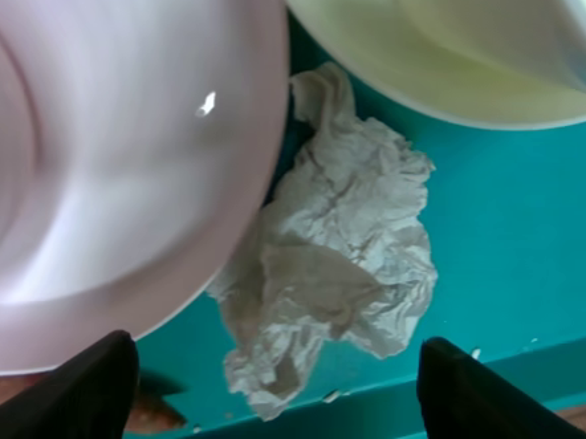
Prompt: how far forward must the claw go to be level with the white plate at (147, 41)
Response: Approx. 0.060 m

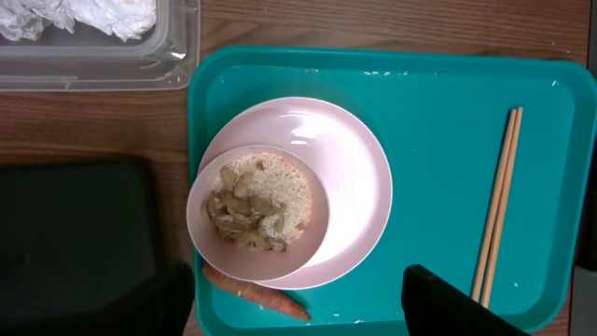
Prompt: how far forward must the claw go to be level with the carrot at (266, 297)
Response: Approx. 0.141 m

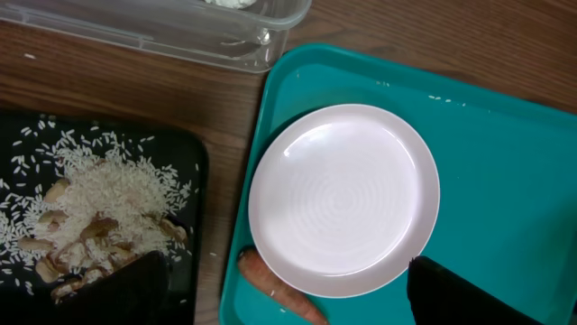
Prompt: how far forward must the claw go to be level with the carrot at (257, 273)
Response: Approx. 0.123 m

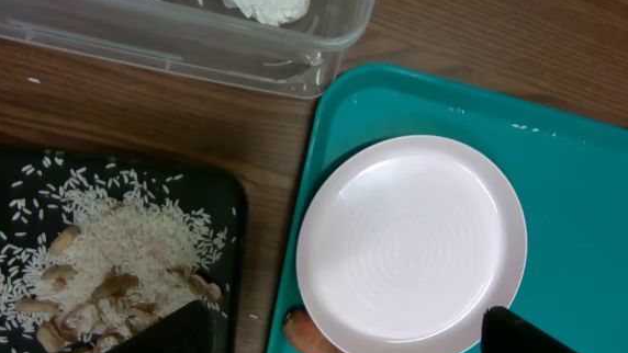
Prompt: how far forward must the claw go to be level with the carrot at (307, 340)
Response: Approx. 0.120 m

